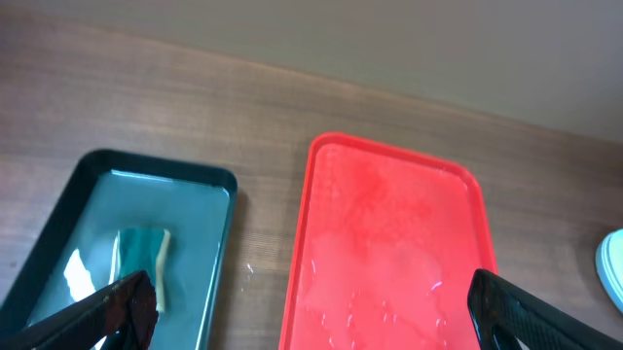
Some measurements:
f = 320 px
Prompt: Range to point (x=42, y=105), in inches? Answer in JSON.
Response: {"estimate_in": 17.1}

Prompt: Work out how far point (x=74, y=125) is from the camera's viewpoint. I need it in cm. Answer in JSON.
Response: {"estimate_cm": 43.1}

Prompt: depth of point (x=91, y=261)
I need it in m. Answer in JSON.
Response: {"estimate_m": 0.349}

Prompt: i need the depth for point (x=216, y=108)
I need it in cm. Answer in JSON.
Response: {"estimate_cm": 50.5}

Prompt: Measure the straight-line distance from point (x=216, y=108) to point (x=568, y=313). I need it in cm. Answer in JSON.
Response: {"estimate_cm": 62.0}

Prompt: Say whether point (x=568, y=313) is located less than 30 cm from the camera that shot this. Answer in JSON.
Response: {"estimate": false}

